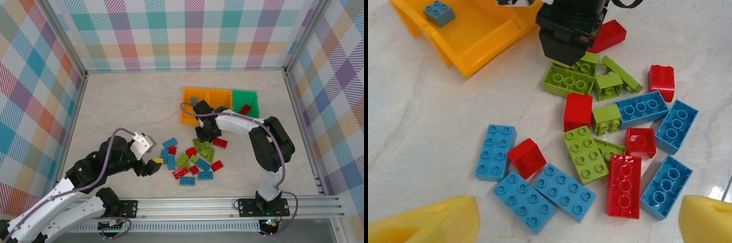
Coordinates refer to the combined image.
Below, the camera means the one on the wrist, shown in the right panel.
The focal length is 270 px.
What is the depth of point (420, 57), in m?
0.40
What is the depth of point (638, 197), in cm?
27.4
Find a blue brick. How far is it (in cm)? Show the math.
Position in the image: (438, 11)
Opposite edges: (433, 3), (446, 24)
Size in pixels = √((446 − 433)² + (24 − 3)²) = 25 px
Real size ≈ 3.7 cm
Depth = focal length × real size ÷ size in pixels = 270 × 3.7 ÷ 25 = 40.0 cm
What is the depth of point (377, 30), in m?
0.42
